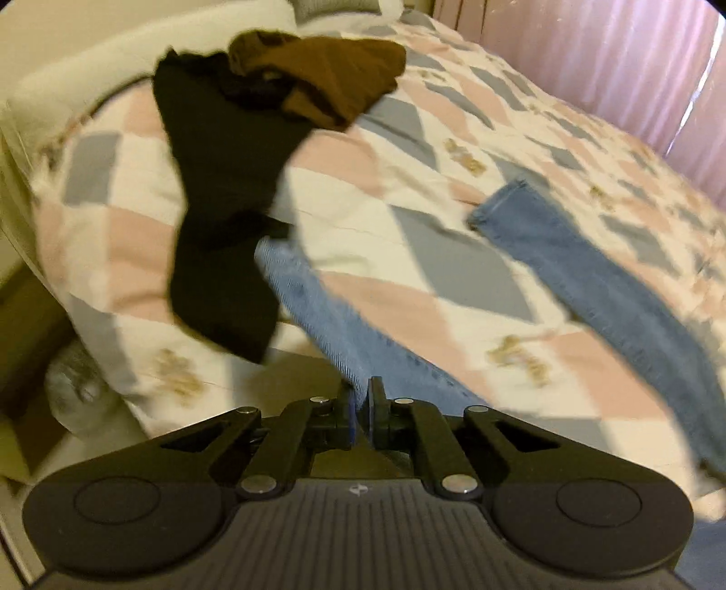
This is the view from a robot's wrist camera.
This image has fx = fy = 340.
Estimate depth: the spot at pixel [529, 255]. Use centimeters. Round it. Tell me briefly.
The depth of the spot at pixel [529, 255] is 40cm.

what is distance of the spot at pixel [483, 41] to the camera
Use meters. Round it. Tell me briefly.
The estimated depth of the spot at pixel [483, 41] from the camera is 1.34m.

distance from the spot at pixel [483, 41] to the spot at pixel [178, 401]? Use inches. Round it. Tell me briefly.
As the crow flies, the spot at pixel [483, 41] to the spot at pixel [178, 401] is 81in.

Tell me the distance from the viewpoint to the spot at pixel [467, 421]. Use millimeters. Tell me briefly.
The distance between the lens and the spot at pixel [467, 421] is 91mm.

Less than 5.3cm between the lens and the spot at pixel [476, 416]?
No.

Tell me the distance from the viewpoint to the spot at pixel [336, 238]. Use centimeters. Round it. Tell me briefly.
Along the camera's viewing axis, the spot at pixel [336, 238] is 36cm out.

